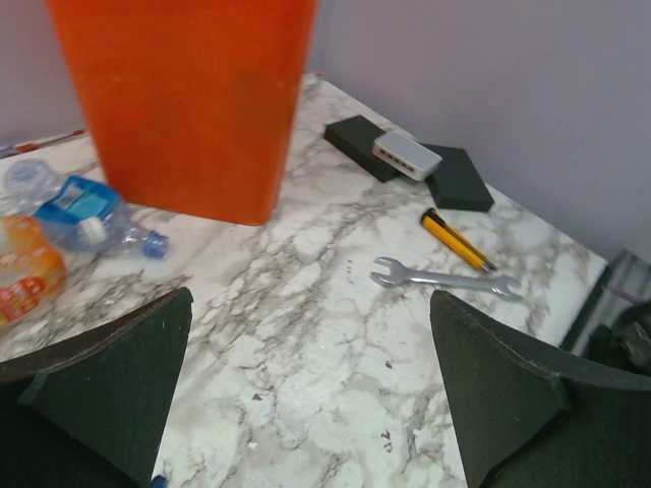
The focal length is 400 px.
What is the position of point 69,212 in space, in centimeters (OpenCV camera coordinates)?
(-30.9, -4.3, 47.1)

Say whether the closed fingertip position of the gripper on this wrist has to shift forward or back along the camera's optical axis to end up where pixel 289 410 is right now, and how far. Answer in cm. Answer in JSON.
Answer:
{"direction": "forward", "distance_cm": 25.0}

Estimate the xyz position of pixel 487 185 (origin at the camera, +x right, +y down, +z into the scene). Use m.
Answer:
(0.307, -0.123, 0.768)

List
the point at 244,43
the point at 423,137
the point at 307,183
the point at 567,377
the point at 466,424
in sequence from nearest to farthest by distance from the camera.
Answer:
1. the point at 567,377
2. the point at 466,424
3. the point at 244,43
4. the point at 307,183
5. the point at 423,137

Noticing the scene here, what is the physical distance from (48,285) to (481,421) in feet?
1.43

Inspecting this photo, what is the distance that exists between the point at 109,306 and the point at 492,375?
1.450 feet

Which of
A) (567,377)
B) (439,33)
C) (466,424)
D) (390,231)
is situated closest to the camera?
(567,377)

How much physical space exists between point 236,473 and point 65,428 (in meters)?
0.32

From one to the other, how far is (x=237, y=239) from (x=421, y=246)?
27.1 centimetres

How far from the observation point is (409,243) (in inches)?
23.68

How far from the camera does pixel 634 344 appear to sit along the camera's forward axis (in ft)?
1.34

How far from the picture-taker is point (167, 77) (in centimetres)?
40.3

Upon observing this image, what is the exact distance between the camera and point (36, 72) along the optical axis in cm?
54.9

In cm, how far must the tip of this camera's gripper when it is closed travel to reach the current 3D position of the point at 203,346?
31.6

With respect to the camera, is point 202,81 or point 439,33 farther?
point 439,33

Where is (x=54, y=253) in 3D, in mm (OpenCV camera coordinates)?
(-278, 5, 399)

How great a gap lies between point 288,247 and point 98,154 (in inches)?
10.46

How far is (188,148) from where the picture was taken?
467mm

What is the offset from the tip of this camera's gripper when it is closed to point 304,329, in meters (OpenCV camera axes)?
(-0.021, 0.075, 0.315)

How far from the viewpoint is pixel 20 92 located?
1.806ft

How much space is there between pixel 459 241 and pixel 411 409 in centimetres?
27.7

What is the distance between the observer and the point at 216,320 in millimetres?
449

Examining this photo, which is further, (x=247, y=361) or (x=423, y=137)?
(x=423, y=137)

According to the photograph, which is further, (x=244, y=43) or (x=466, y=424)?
(x=244, y=43)

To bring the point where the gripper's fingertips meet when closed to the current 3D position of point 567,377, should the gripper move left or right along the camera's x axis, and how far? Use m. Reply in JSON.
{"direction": "right", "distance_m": 0.048}

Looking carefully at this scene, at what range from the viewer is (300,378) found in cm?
42.4

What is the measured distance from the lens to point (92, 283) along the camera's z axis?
44.9cm
